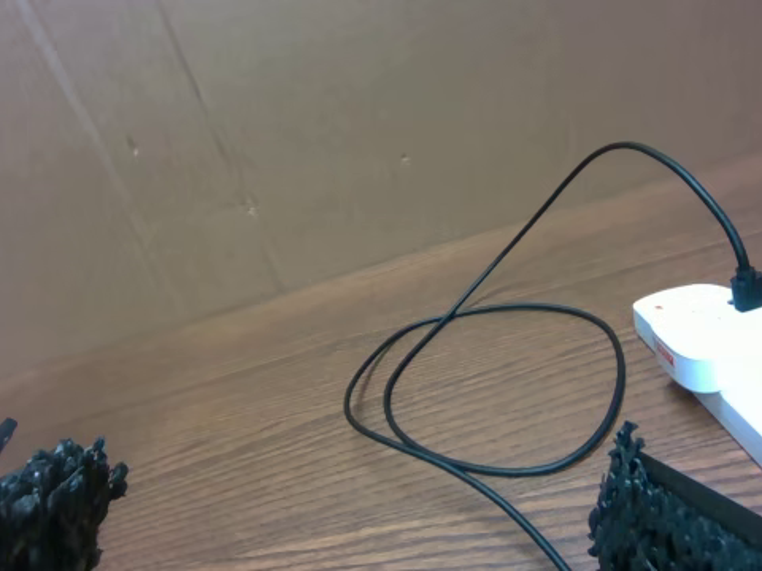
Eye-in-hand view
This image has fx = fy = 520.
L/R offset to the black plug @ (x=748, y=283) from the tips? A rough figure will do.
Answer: Measured sideways from the fingers, the position of the black plug @ (x=748, y=283) is 0.20 metres to the right.
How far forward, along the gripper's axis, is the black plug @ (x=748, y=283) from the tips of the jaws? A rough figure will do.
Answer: Along the gripper's pointing direction, the black plug @ (x=748, y=283) lies ahead of the fingertips by 0.17 metres.
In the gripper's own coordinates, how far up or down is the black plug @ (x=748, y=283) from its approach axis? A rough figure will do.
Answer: The up/down move of the end effector in its own frame that lines it up with the black plug @ (x=748, y=283) is 0.04 metres down.
